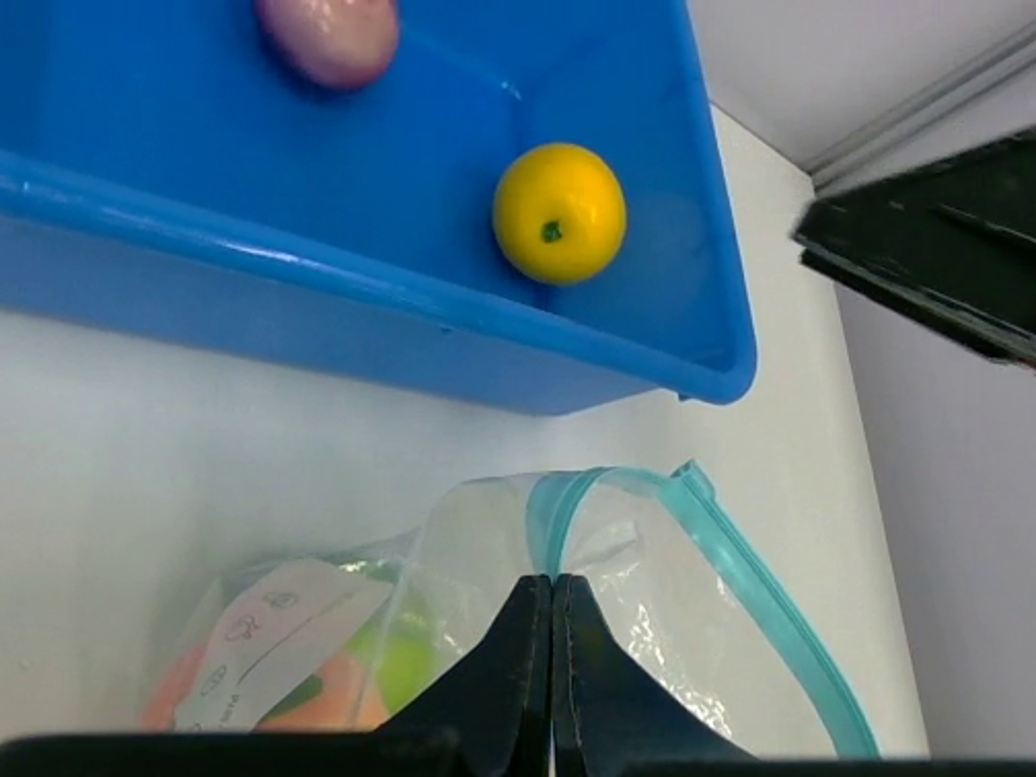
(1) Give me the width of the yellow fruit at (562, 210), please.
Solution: 7.5 centimetres.
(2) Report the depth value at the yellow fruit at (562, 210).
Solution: 44.2 centimetres.
